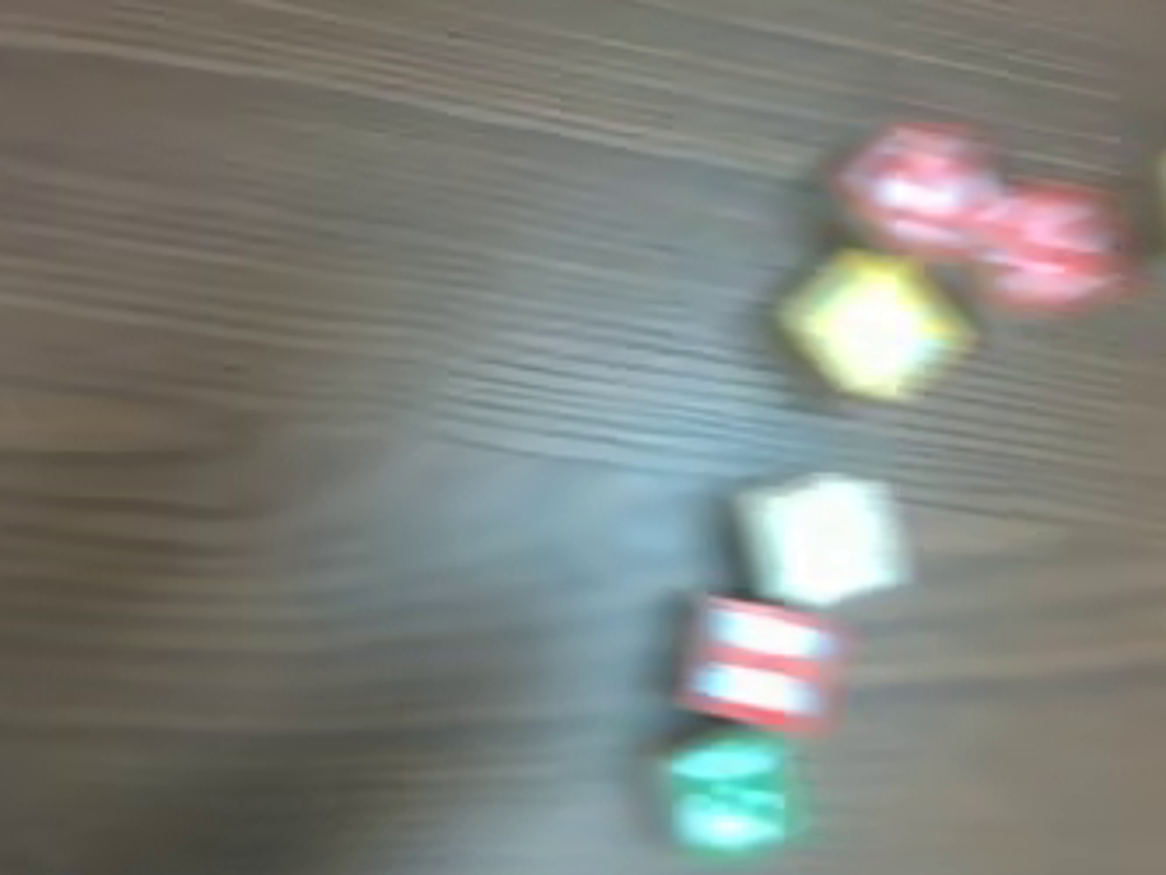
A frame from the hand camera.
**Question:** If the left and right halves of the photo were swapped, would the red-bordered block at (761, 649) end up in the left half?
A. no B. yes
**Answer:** B.

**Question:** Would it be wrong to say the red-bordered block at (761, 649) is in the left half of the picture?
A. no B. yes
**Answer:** B.

